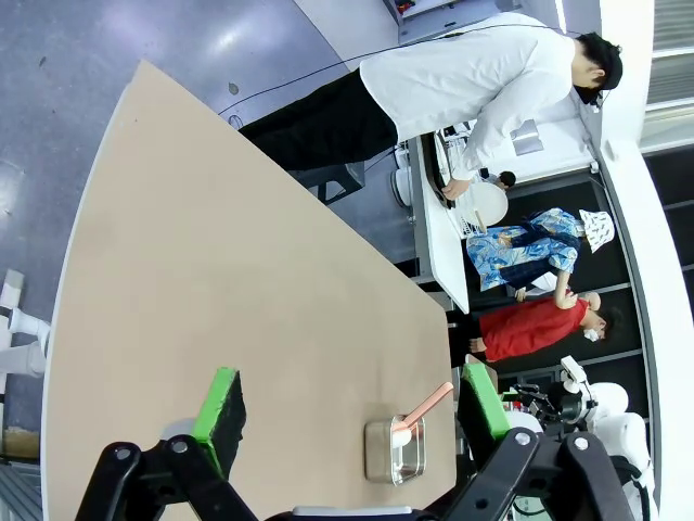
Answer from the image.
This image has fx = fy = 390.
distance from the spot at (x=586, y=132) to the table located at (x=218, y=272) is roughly 5.4 m
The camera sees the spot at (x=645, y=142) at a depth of 3.8 m.
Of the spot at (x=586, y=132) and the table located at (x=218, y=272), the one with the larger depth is the spot at (x=586, y=132).
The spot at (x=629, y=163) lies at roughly 3.9 m from the camera.
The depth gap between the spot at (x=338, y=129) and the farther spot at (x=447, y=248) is 0.5 m.
